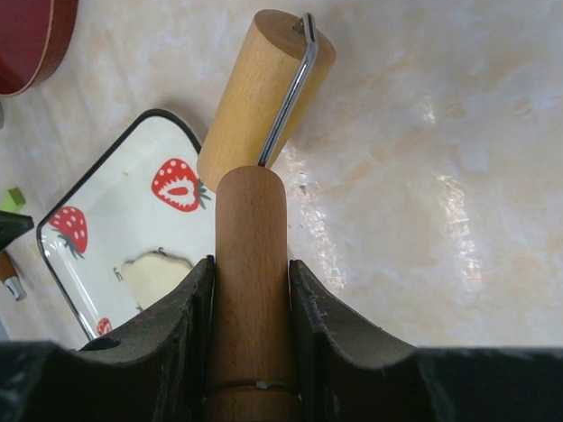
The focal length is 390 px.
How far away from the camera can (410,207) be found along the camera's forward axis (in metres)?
0.23

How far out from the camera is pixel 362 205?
0.25 metres

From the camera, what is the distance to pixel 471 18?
18.4cm

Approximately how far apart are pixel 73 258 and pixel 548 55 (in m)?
0.51

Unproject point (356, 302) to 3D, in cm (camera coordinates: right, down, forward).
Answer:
(5.2, 6.3, 27.3)

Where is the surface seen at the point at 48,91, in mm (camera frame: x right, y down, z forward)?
(-242, -124, 393)

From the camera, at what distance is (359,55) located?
0.22m

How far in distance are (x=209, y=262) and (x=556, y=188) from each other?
167mm

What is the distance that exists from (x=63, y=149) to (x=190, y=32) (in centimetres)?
23.2

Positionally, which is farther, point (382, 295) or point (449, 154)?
point (382, 295)

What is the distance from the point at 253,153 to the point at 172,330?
0.12m

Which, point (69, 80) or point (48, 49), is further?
point (69, 80)

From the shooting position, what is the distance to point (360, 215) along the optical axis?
0.817 feet

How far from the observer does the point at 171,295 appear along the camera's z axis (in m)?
0.10

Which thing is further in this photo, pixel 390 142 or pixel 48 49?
pixel 48 49

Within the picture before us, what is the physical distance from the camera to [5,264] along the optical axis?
599 millimetres

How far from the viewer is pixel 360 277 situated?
0.26 m

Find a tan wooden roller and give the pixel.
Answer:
(265, 94)
